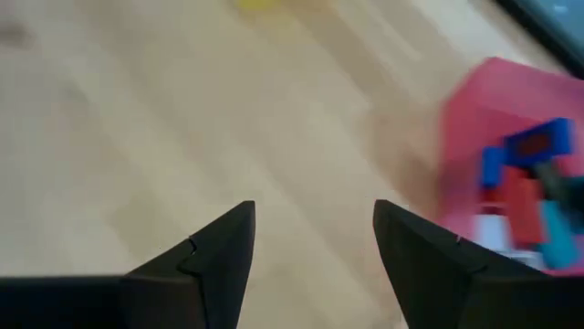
The plain blue block at 544,142 sits 300 mm from the gripper's fingertips.
Seen from the wrist camera, the red block at 522,190 is offset from the fingertips by 220 mm right.
The planar move that aligns the end effector with the pink tray at 509,96 is 230 mm right and 10 mm up.
In the pointing direction, the distance still to close between the jaws and the red block at 522,190 is 170 mm.
